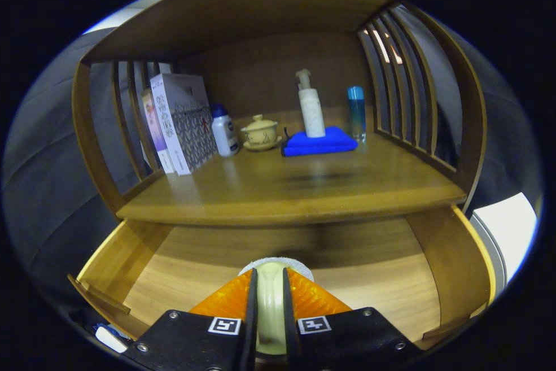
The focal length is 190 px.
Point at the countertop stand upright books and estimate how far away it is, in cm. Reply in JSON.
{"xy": [180, 124], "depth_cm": 31.0}
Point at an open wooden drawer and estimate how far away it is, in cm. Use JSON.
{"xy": [376, 270], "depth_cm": 19.5}
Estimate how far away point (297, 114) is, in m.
0.433
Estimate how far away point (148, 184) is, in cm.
33.8
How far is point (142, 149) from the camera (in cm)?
32.3
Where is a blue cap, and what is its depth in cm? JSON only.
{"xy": [218, 111], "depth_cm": 34.4}
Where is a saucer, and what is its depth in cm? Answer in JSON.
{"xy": [262, 146], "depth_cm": 37.7}
